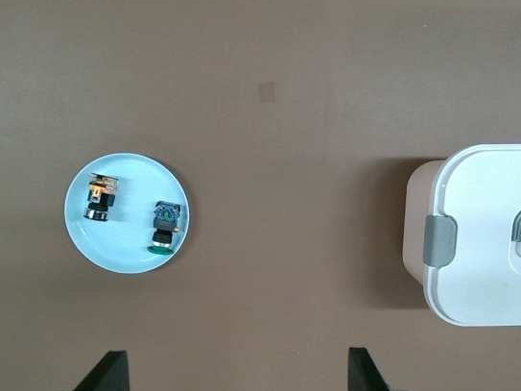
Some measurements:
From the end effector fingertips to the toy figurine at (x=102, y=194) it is 44.4cm.
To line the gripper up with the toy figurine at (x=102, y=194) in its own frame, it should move 22.5cm to the left and 6.0cm up.
